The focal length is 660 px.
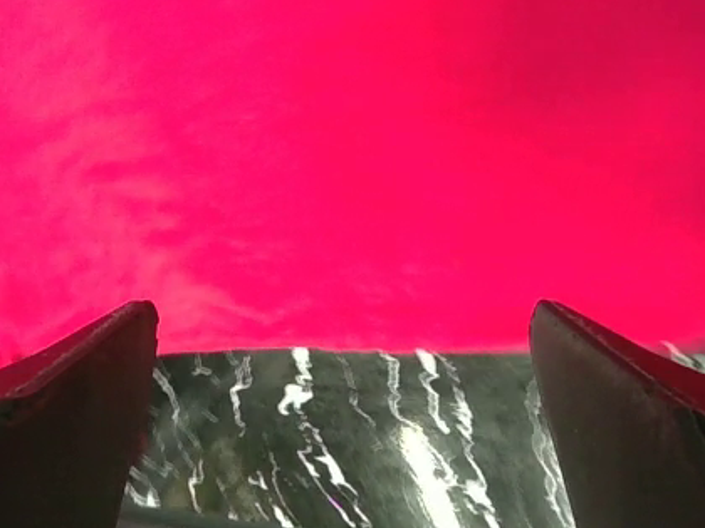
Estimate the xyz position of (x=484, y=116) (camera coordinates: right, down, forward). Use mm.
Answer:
(36, -40, 177)

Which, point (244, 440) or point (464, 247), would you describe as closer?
point (464, 247)

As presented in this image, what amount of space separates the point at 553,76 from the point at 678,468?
10.7 centimetres

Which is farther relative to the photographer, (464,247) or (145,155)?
(145,155)

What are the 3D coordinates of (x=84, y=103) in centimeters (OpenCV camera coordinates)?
(-10.2, -6.2, 24.7)

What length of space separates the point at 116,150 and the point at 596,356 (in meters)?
0.198

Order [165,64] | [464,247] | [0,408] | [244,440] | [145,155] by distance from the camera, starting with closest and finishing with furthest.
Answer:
1. [0,408]
2. [464,247]
3. [165,64]
4. [145,155]
5. [244,440]

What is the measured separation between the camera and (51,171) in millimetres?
273

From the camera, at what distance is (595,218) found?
17.5cm

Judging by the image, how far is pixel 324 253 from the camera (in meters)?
0.226

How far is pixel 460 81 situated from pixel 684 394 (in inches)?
4.25

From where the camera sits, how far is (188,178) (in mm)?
239

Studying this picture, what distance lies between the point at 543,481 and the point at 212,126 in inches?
6.58

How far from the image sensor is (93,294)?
0.301 metres

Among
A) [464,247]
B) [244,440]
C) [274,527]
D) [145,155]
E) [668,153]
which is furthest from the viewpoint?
[274,527]

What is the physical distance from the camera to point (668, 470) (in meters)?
0.089

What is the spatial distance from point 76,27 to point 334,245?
0.402ft

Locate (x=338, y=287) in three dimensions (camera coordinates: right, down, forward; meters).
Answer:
(-0.005, 0.008, 0.230)

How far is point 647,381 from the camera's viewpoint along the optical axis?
0.098 metres

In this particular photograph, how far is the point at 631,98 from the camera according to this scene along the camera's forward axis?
0.515ft

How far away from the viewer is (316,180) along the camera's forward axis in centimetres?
21.2

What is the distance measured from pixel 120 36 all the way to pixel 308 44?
3.01 inches

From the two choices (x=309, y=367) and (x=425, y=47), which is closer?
(x=425, y=47)
